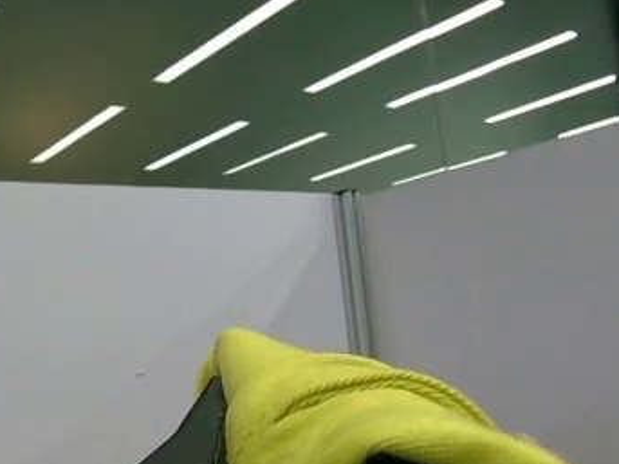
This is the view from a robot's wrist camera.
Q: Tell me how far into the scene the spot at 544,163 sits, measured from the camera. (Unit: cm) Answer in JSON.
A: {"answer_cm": 83.5}
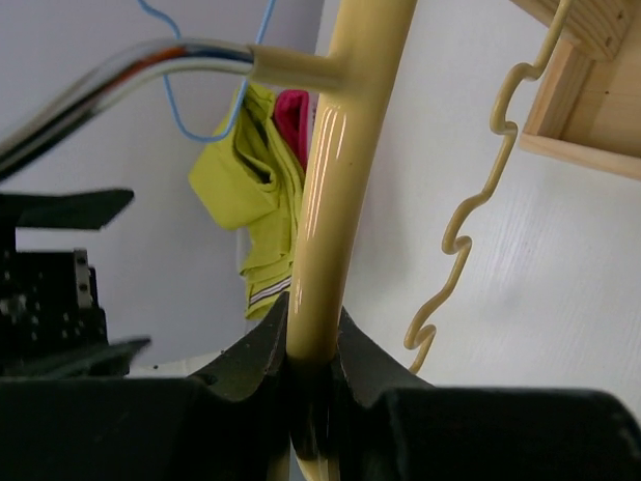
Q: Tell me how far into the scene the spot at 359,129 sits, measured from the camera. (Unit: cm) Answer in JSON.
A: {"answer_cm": 7.5}
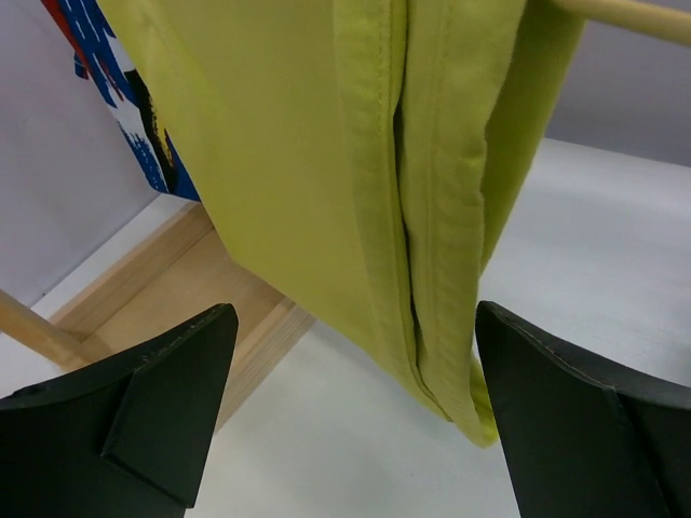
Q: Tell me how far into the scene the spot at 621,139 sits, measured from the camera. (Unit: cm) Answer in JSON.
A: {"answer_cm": 55.8}
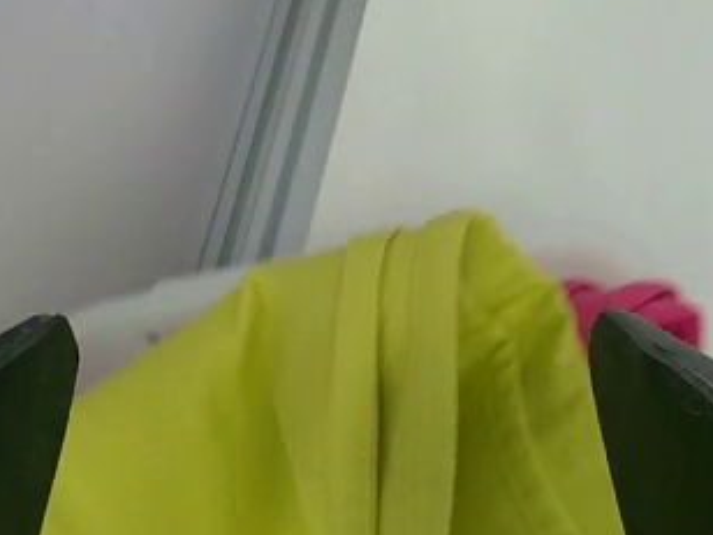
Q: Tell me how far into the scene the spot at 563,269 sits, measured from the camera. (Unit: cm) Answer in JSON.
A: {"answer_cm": 44.1}
